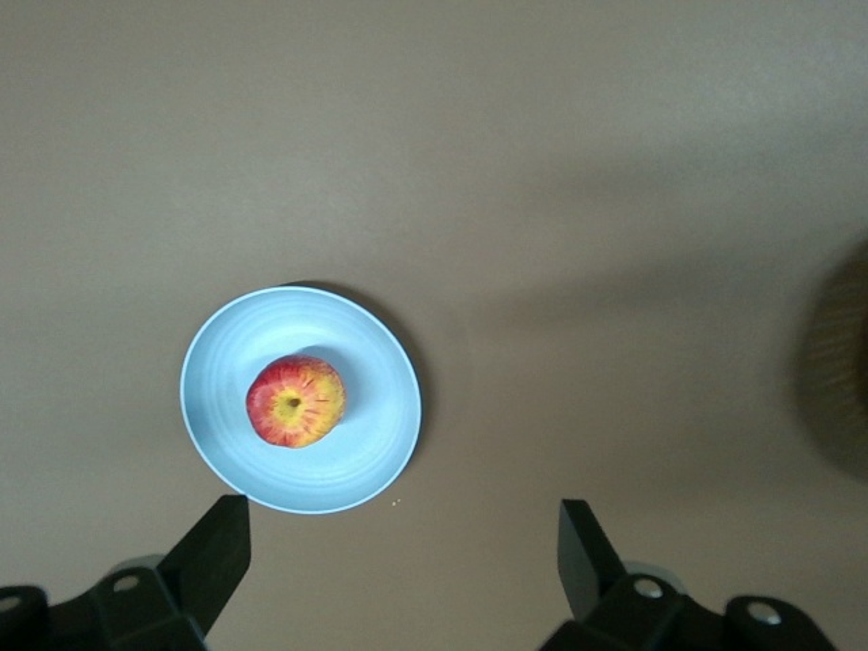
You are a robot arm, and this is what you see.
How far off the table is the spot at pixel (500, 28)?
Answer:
0.0 inches
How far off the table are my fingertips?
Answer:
10.8 inches
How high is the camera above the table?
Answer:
16.4 inches
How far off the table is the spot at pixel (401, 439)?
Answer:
0.6 inches
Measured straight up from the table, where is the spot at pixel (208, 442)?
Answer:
0.8 inches
